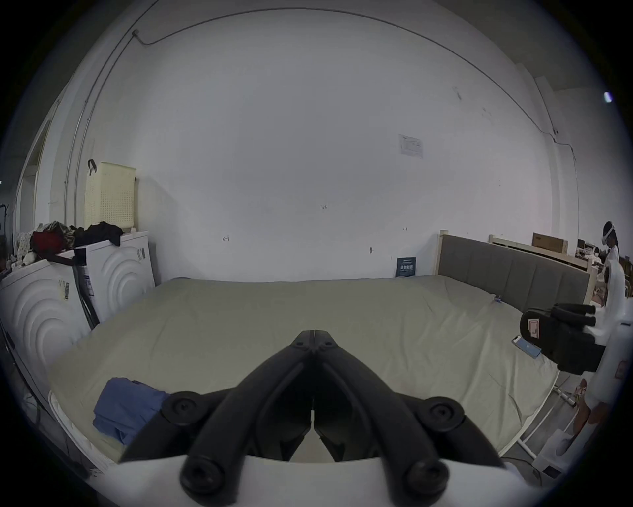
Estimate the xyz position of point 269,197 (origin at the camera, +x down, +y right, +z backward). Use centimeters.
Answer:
(-35.2, -29.4, -111.1)

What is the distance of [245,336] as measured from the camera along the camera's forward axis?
0.565 m

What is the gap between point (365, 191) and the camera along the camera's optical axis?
3.837ft

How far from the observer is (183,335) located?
0.509 metres

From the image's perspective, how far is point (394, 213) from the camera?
4.010 feet

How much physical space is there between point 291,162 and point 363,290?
88.2cm

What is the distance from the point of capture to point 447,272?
1131mm

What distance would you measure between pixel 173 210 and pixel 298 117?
1070 mm

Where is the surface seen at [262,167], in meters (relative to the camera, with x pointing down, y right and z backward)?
(-0.544, -0.342, -1.067)

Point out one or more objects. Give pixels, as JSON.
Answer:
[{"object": "cream basket", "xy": [110, 195]}]

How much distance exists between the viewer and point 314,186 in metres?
1.128

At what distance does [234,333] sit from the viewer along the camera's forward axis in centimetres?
57.4

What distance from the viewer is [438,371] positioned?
38.8 cm

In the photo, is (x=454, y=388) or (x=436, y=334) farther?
(x=436, y=334)

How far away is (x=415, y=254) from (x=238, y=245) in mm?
1276

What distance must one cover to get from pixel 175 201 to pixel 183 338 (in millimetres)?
999

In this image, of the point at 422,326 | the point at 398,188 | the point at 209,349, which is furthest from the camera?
the point at 398,188

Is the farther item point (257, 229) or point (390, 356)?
point (257, 229)
